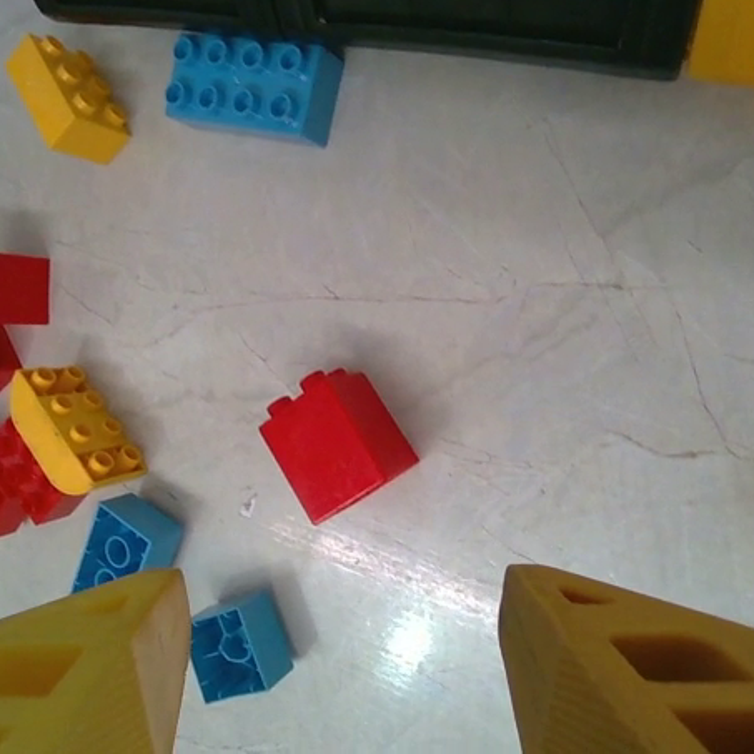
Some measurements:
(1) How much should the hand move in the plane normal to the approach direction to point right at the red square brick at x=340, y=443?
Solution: 0.1 centimeters right, 4.5 centimeters down
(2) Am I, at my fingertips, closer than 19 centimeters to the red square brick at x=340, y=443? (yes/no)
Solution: yes
